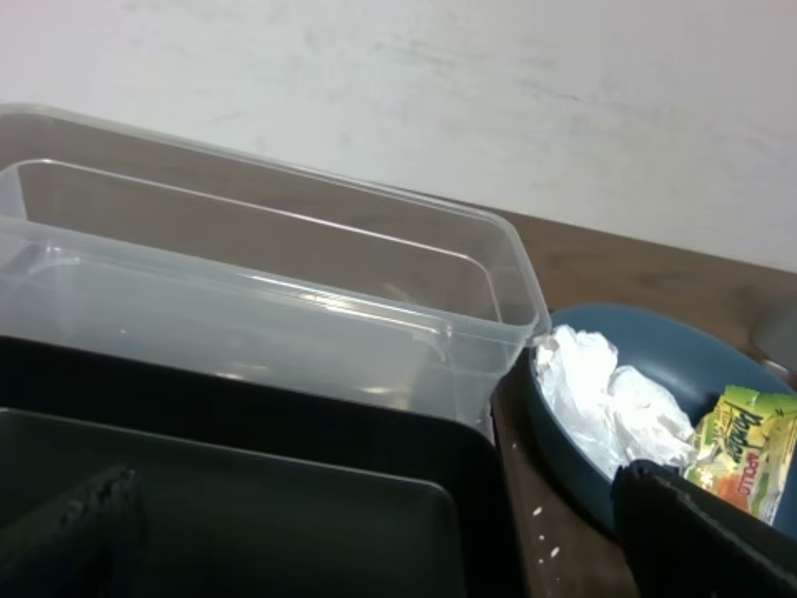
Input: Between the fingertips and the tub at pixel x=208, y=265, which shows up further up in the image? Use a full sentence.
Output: In the image, the tub at pixel x=208, y=265 appears further up.
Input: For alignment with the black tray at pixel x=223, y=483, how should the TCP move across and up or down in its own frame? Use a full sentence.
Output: The alignment correction needed for the black tray at pixel x=223, y=483 in the tool frame is 2.9 inches left and 4.8 inches down.
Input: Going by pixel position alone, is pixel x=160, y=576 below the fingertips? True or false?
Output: True.
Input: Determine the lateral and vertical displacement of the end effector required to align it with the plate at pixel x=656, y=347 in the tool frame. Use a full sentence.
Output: To center the plate at pixel x=656, y=347 on the tool axis, the gripper moves 8.2 inches right and 5.3 inches down.
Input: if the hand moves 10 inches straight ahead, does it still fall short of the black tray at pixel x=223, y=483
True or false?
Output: False.
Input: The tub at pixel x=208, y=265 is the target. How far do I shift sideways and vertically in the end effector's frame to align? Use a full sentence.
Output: To line the gripper up with the tub at pixel x=208, y=265 in its own frame, it should move 2.9 inches left and 0.8 inches down.
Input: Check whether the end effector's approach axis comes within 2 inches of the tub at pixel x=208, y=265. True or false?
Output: False.
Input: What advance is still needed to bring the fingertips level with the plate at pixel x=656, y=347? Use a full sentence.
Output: The axial distance from the jaws to the plate at pixel x=656, y=347 is 10.9 inches.
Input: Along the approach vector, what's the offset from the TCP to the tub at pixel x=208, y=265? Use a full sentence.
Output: The forward offset of the tub at pixel x=208, y=265 from the gripper's fingertips along the gripper's pointing direction is 6.0 inches.
